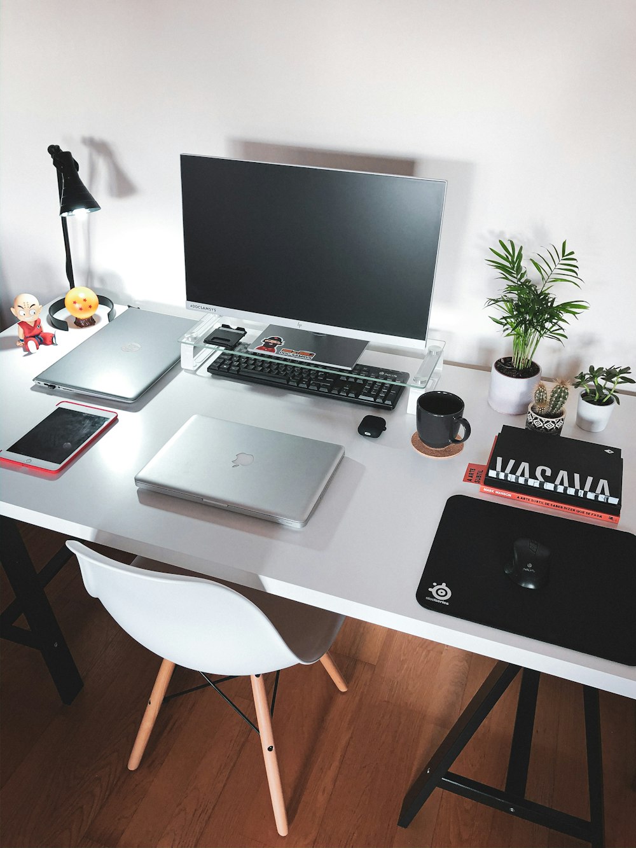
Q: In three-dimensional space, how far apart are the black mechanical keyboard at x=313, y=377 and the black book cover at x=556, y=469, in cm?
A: 52.9
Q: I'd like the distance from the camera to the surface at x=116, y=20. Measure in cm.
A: 188.3
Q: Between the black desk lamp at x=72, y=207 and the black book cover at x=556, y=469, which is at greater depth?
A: black desk lamp
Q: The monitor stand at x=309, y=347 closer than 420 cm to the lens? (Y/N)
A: Y
